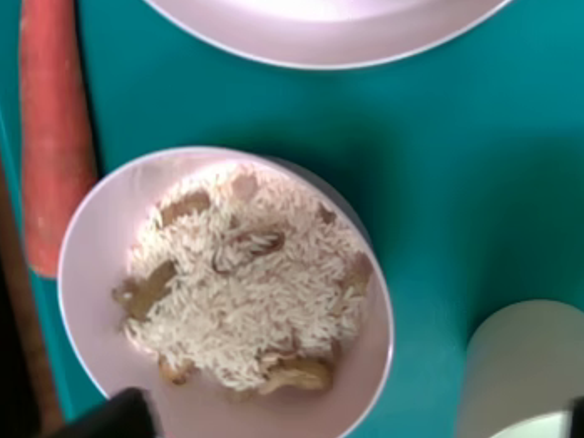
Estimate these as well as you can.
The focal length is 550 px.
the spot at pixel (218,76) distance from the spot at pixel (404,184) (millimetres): 82
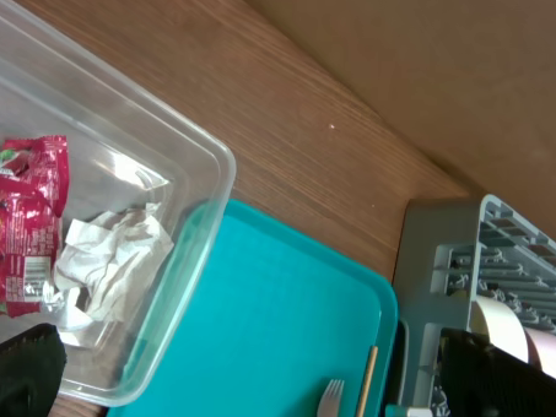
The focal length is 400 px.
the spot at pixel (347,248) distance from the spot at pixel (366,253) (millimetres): 32
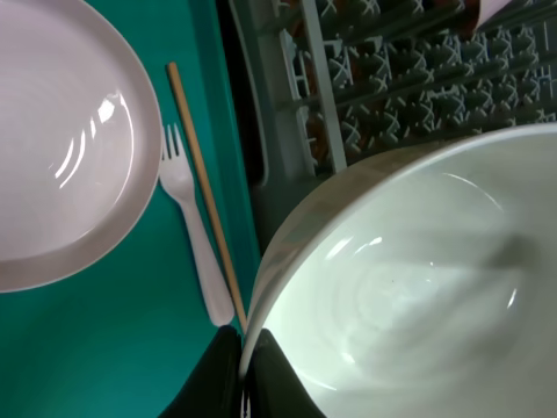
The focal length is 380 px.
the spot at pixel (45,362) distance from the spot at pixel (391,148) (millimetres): 347
